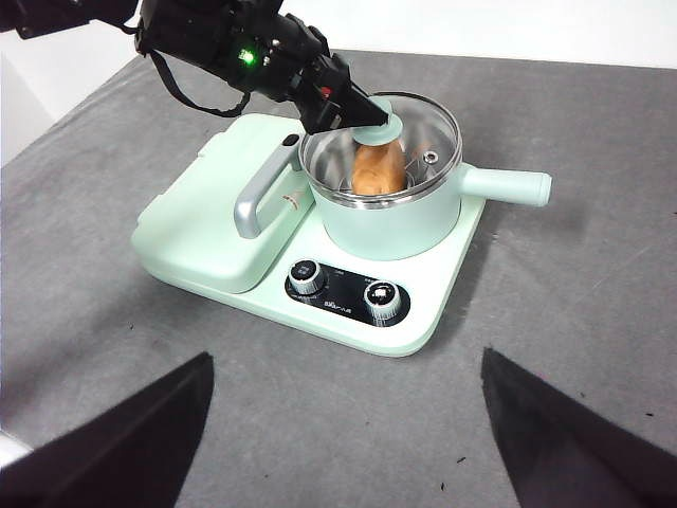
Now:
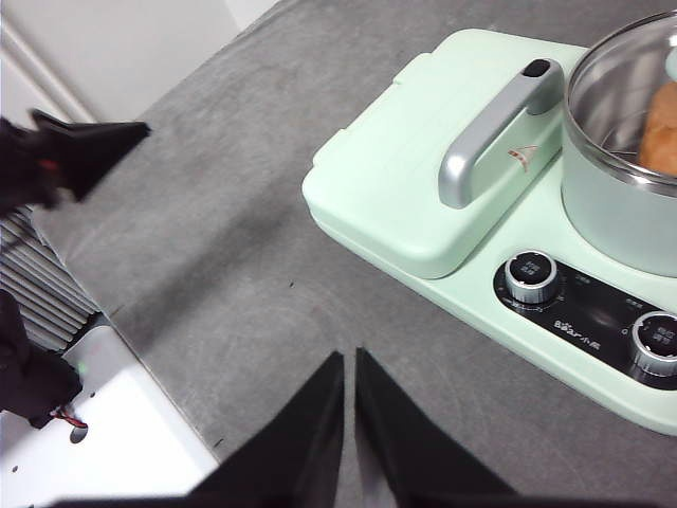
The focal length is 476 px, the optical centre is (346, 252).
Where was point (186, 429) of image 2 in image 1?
hidden
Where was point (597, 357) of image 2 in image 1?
[352, 318]
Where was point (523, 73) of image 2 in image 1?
[282, 144]
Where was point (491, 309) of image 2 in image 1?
[286, 304]
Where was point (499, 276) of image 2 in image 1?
[287, 281]
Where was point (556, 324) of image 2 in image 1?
[325, 303]
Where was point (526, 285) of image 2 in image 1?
[302, 281]
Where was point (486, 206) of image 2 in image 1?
[271, 235]
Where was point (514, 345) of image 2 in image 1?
[303, 325]
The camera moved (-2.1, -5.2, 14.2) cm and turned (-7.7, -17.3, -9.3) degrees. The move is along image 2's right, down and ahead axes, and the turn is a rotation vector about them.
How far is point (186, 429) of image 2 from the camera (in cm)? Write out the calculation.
Match in image 1: hidden, so can't triangulate
Estimated depth ≈ 43.1 cm
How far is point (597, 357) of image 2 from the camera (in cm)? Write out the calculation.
Match in image 1: (352, 318)
Lens distortion: small
With the camera's turn undone = (352, 318) rotated by (7.7, 17.3, 9.3) degrees = (493, 267)
Parallax in x = 493 - 597 = -104 px
Pixels from centre = 493 - 346 = 147 px
Depth = (focal length * move right - pixels from centre * move ahead) / parallax = (476 * (-2.1) - 147 * 14.2) / (-104) = (-999.6 - 2087.4) / (-104) = -3087 / (-104) = 29.7 cm
